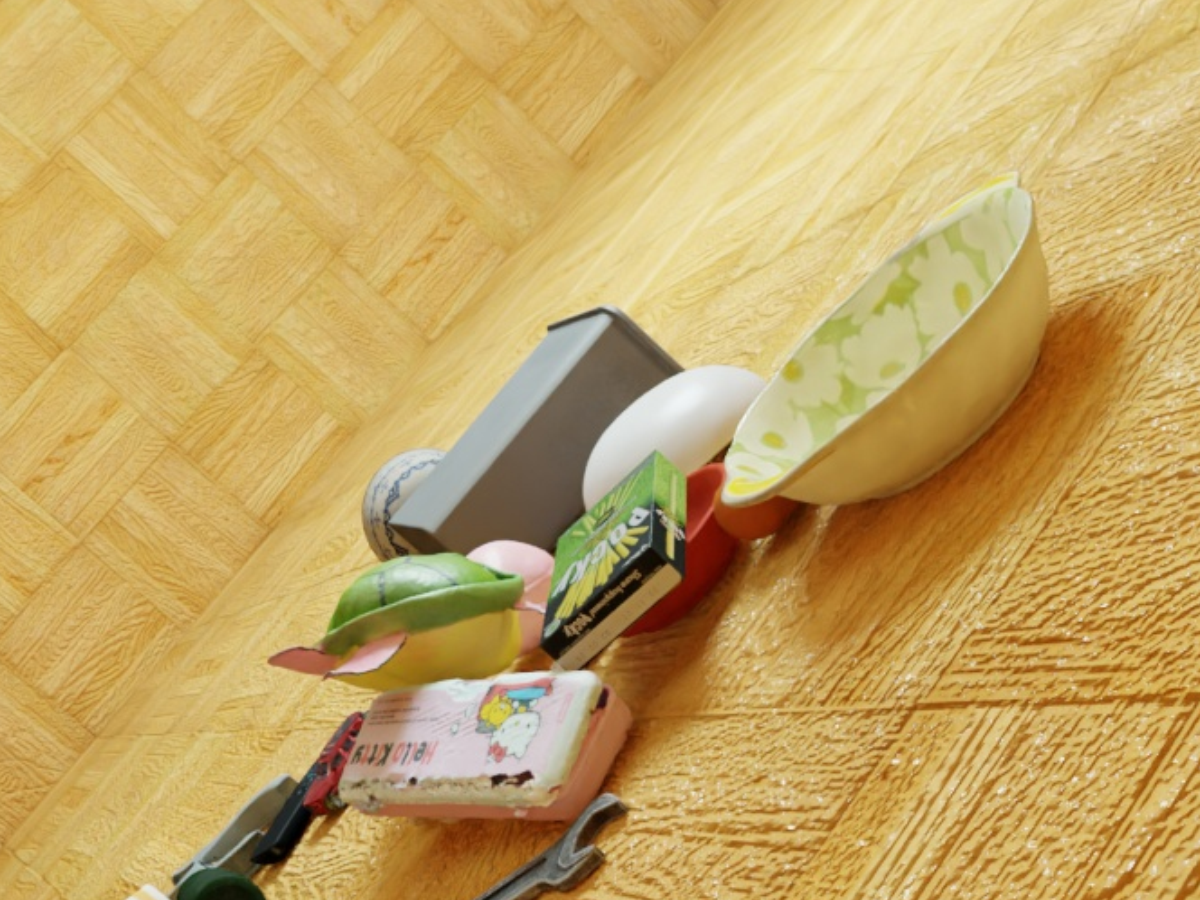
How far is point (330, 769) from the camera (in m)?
1.205
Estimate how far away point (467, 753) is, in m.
0.870
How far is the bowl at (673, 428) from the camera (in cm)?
112.4
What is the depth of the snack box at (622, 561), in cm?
90.5
